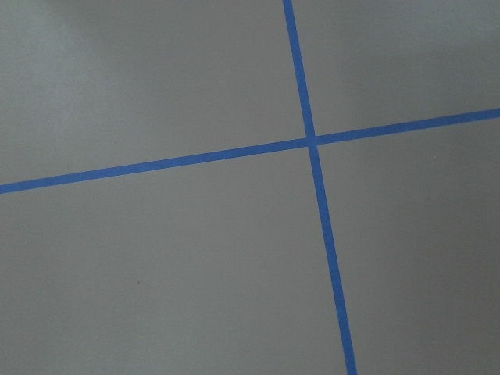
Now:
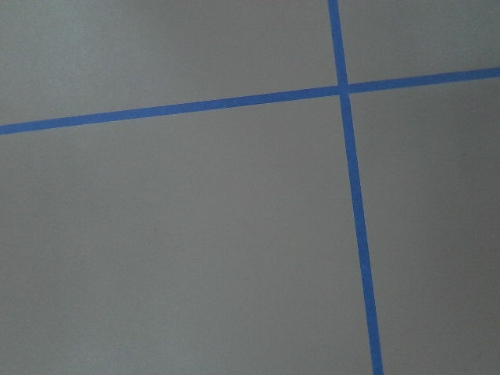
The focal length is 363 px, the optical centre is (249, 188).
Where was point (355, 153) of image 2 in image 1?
[326, 201]
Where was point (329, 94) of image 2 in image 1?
[298, 146]
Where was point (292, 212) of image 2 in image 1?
[269, 260]
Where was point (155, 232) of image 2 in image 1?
[138, 285]
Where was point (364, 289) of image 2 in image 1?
[341, 331]
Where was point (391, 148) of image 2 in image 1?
[359, 195]
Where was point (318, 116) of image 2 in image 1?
[289, 167]
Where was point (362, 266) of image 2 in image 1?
[337, 309]
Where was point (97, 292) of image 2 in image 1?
[84, 346]
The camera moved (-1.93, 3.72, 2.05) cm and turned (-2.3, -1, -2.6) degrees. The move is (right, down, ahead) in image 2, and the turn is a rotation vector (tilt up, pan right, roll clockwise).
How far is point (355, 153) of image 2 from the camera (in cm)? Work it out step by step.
Same point in image 1: (326, 201)
Lens distortion: small
With the camera's turn undone = (326, 201) rotated by (2.3, 1, 2.6) degrees = (332, 190)
Shift in y = 190 - 153 = 37 px
Pixels from centre = 190 - 188 = 2 px
Depth = (focal length · move down - pixels from centre · move ahead) / shift = (363 · 3.72 - 2 · 2.05) / 37 = (1350.36 - 4.1) / 37 = 1346.26 / 37 = 36.4 cm
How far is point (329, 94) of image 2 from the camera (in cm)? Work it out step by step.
Same point in image 1: (298, 146)
Lens distortion: small
With the camera's turn undone = (298, 146) rotated by (2.3, 1, 2.6) degrees = (307, 133)
Shift in y = 133 - 94 = 39 px
Pixels from centre = 133 - 188 = -55 px
Depth = (focal length · move down - pixels from centre · move ahead) / shift = (363 · 3.72 - (-55) · 2.05) / 39 = (1350.36 - (-112.75)) / 39 = 1463.11 / 39 = 37.5 cm
